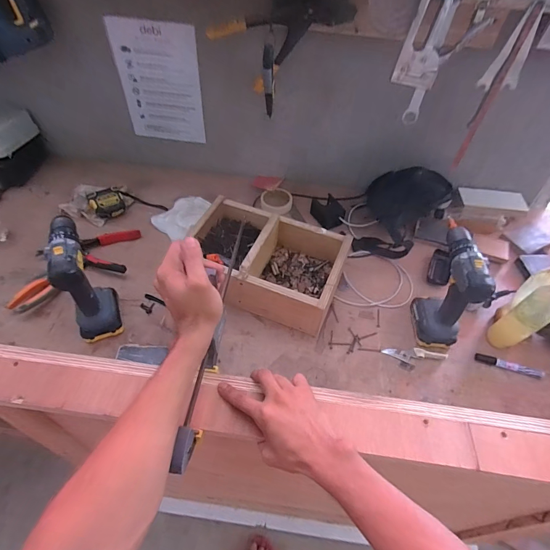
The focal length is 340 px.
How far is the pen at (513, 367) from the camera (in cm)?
71.7
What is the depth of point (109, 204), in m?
0.909
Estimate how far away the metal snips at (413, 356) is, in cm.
72.0
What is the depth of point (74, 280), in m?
0.636
